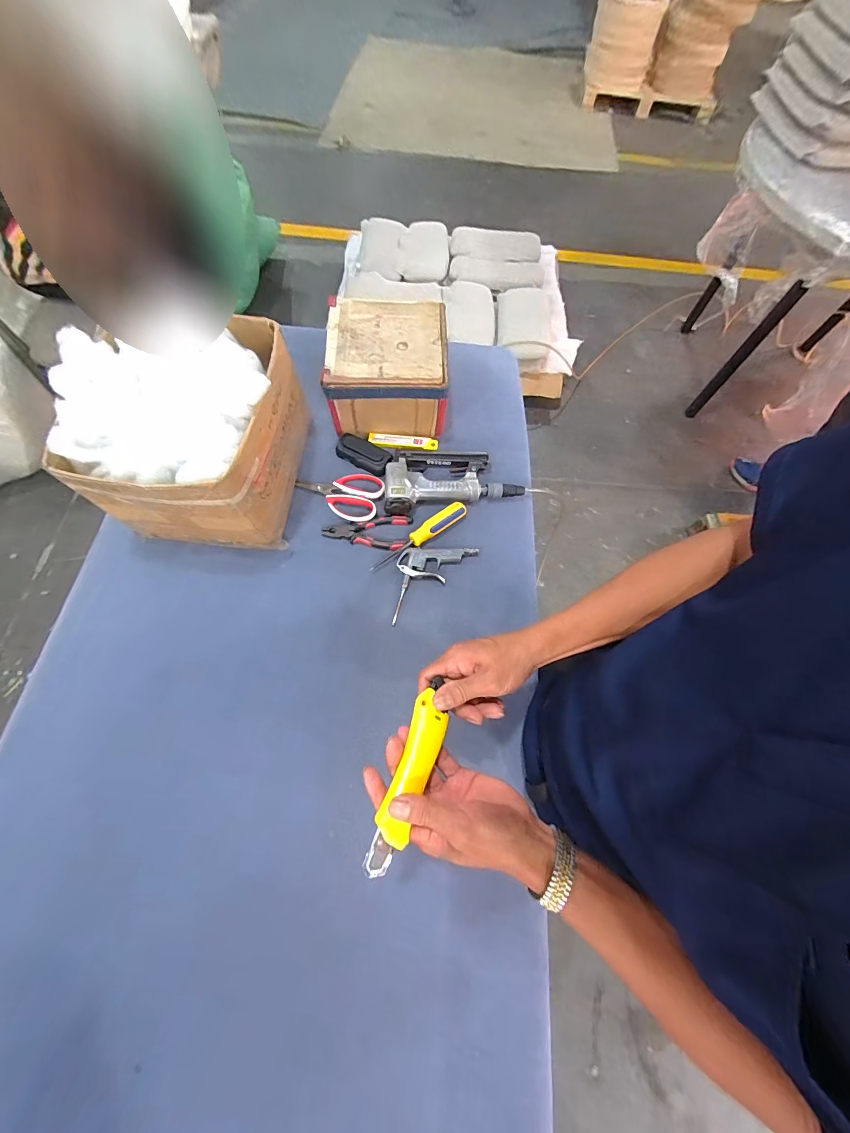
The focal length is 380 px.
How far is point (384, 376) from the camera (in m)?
0.657
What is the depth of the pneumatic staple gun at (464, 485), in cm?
69.7
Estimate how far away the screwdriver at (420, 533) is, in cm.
65.4
